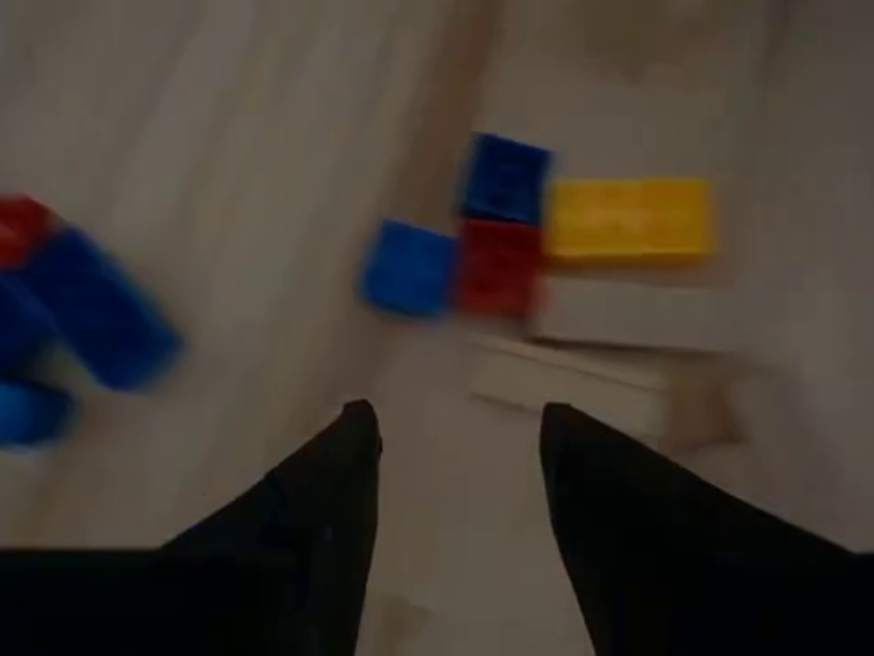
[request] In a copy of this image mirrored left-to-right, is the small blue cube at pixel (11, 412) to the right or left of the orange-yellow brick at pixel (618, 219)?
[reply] Right
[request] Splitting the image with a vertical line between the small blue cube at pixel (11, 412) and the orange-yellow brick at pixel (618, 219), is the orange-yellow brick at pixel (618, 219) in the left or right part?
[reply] Right
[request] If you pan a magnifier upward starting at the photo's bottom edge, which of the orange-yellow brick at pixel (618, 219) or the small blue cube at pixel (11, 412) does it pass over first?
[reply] The small blue cube
